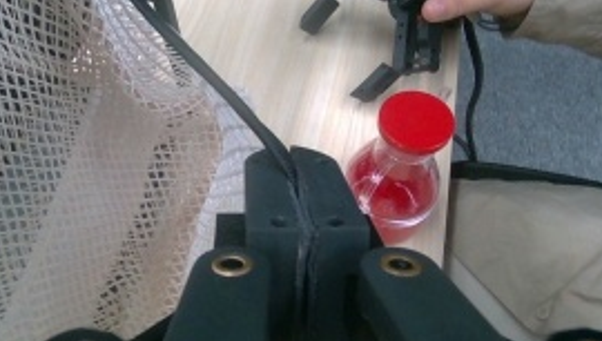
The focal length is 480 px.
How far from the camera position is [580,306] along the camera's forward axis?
0.419 meters

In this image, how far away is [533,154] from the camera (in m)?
1.209

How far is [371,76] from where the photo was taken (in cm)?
41.6

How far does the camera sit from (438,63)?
1.319 ft

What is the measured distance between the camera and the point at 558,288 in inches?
16.98

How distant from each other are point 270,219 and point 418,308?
30 mm

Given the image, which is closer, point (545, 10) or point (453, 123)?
point (453, 123)

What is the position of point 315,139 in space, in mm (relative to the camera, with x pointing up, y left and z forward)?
(27, -11, 419)

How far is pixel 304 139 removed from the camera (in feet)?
1.372

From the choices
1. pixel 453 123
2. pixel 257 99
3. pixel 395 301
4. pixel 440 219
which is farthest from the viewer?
pixel 257 99

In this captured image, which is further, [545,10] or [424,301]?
[545,10]

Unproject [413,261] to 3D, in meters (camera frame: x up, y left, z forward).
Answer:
(-0.014, -0.017, 0.077)

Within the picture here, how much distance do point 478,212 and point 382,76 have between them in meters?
0.164

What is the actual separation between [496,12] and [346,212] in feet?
1.252

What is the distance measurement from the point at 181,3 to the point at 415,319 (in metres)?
0.497

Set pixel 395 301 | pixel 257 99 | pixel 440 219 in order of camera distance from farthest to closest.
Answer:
pixel 257 99, pixel 440 219, pixel 395 301

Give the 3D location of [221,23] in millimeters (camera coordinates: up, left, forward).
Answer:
(151, 81, 484)

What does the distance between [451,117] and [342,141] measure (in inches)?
5.47

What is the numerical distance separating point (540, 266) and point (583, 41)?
0.633 ft

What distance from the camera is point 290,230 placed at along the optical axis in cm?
8.3

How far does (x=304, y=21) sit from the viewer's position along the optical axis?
46.3 cm

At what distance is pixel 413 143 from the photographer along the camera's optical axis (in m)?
0.279

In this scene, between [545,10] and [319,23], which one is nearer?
[545,10]
